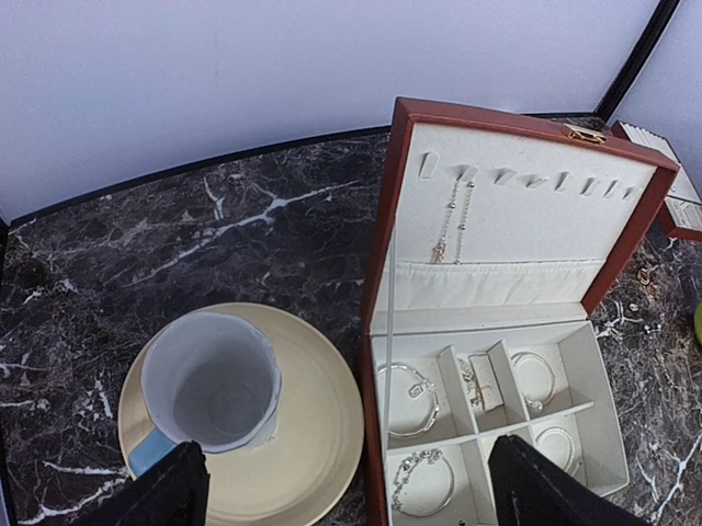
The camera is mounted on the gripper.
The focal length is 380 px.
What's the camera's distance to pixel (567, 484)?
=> 0.060 m
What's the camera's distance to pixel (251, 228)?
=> 0.394 m
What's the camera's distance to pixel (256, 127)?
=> 0.453 m
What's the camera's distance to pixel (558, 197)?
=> 0.233 m
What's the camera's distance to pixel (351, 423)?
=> 0.279 m
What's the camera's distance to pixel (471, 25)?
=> 0.424 m
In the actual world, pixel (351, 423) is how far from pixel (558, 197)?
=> 0.230 m
